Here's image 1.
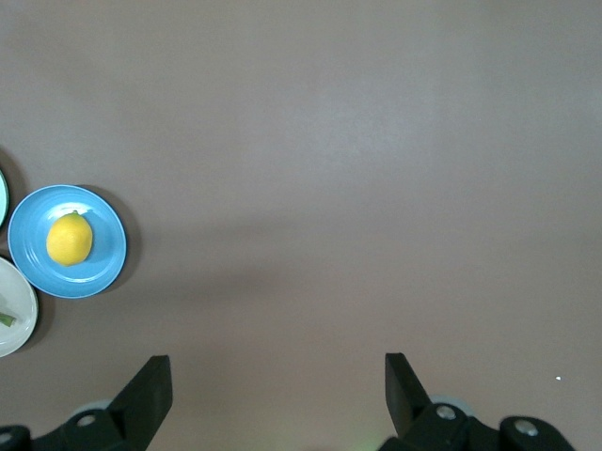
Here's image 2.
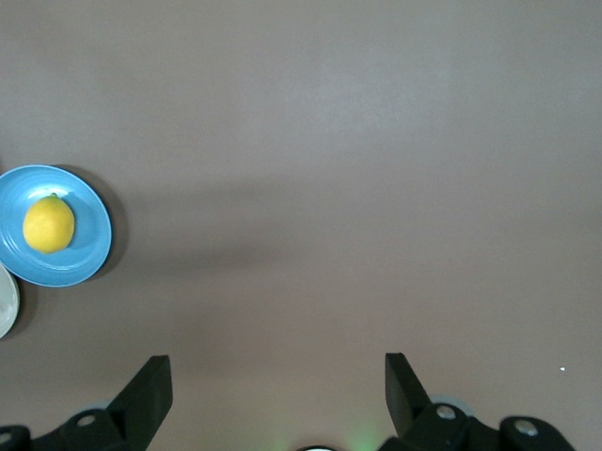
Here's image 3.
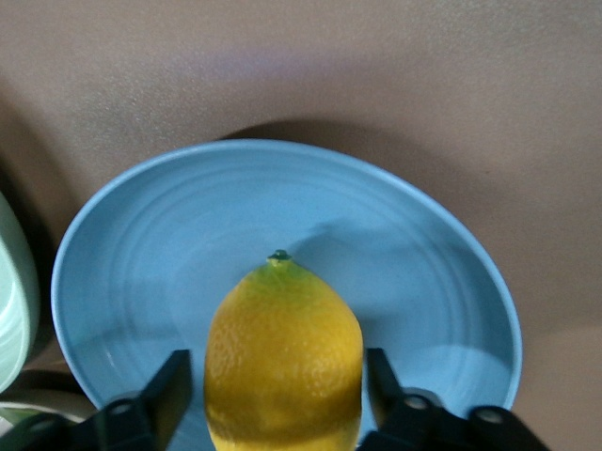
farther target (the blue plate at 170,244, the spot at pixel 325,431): the blue plate at 170,244
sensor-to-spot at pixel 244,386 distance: 11 cm
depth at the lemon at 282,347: 11 cm
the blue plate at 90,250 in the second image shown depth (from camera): 59 cm
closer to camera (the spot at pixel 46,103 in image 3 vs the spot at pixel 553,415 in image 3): the spot at pixel 46,103 in image 3
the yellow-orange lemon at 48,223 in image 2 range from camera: 53 cm
